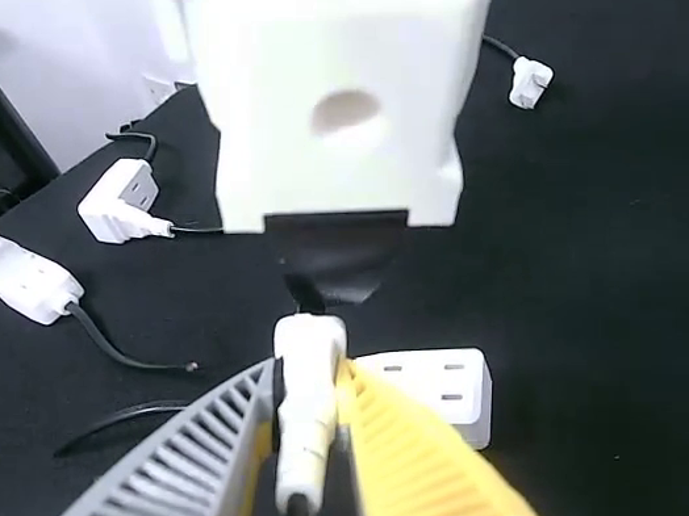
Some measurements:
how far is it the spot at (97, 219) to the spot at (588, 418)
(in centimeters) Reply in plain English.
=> In the real scene, the spot at (97, 219) and the spot at (588, 418) are separated by 26.7 centimeters, point to point.
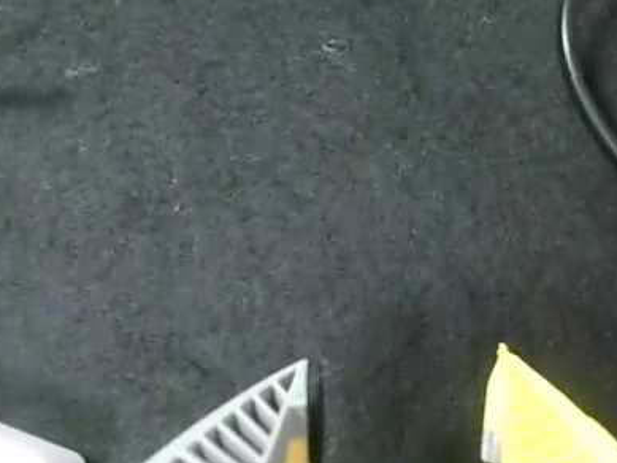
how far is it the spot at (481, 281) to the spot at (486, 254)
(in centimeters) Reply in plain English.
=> In the real scene, the spot at (481, 281) and the spot at (486, 254) are separated by 0.6 centimeters, point to point.
